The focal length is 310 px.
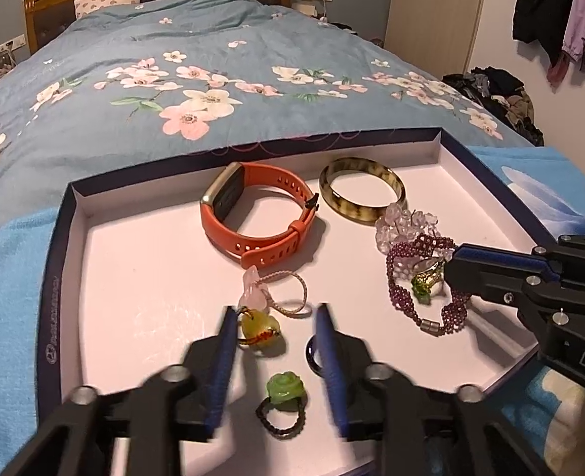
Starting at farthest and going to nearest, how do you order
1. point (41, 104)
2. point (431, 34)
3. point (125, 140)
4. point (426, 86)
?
point (431, 34) → point (426, 86) → point (41, 104) → point (125, 140)

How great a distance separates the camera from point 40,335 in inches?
3.67

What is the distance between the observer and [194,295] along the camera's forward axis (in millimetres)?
150

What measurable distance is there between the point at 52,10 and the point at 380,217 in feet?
7.375

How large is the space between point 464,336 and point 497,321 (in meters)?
0.030

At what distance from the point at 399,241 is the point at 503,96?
1582 mm

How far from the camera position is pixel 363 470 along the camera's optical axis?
0.259 feet

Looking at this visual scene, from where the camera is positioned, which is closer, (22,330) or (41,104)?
(22,330)

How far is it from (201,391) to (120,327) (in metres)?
0.086

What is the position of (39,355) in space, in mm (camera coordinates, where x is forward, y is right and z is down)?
(87, -100, 48)

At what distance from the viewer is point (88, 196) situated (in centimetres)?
16.8

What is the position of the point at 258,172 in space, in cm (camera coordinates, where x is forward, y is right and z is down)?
(19.7, -2.1, -4.2)

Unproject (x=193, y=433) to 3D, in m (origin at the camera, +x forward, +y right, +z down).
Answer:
(0.062, -0.024, 0.048)

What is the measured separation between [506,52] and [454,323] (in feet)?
6.074

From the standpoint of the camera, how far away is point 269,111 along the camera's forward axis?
1.437 ft

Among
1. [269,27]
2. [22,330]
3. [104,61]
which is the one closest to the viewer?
[22,330]

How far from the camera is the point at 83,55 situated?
628 mm

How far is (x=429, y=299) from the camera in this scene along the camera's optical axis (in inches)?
6.31

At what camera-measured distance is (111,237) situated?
0.169 meters

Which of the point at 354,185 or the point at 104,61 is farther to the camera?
the point at 104,61

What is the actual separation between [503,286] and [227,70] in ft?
2.339

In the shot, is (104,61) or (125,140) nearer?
(125,140)

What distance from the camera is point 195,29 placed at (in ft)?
3.514
